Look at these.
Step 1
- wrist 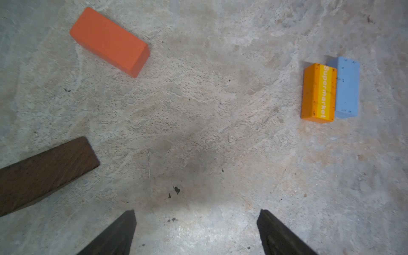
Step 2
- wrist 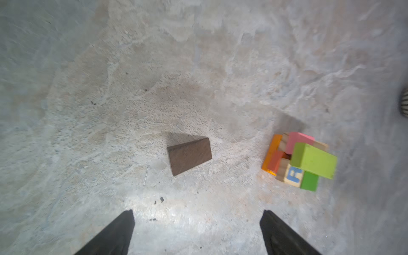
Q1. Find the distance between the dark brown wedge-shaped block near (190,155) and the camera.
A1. 0.191 m

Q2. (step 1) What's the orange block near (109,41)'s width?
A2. 0.032 m

